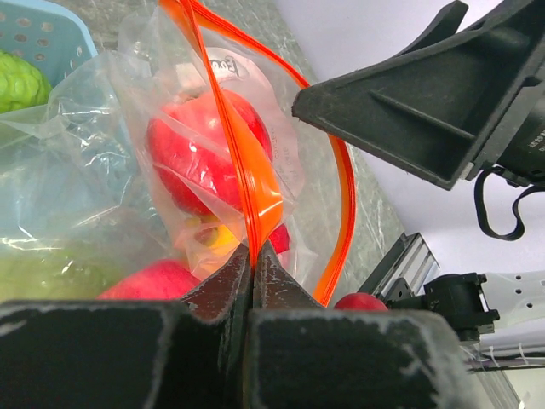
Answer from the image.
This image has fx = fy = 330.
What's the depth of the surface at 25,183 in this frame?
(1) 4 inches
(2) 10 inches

(2) 10 inches

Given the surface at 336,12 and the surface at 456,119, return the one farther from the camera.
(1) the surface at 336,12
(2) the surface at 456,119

(1) the surface at 336,12

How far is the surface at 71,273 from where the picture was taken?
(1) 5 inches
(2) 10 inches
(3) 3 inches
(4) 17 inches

(2) 10 inches

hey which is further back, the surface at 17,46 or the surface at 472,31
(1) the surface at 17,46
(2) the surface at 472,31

(1) the surface at 17,46

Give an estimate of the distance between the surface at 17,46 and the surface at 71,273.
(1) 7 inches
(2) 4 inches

(1) 7 inches

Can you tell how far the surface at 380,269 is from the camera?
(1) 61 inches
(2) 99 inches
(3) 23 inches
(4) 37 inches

(3) 23 inches

